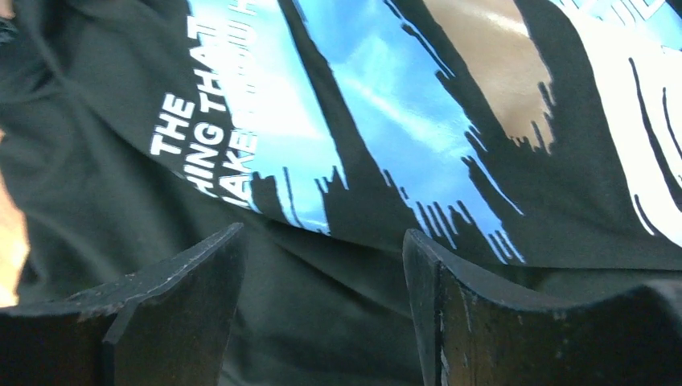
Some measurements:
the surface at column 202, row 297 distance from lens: 10.1 centimeters.
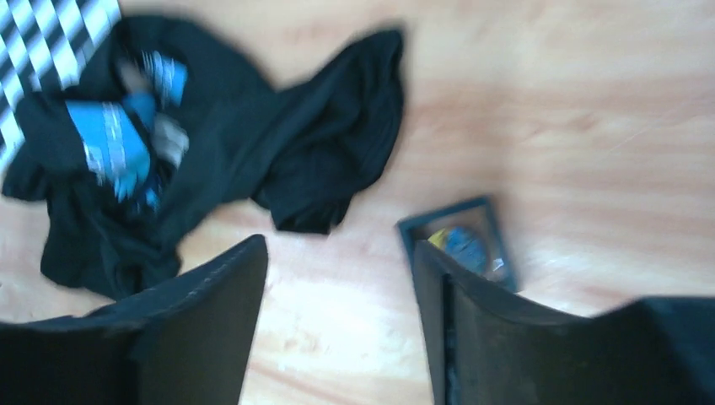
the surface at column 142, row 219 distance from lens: 38.0 centimeters.
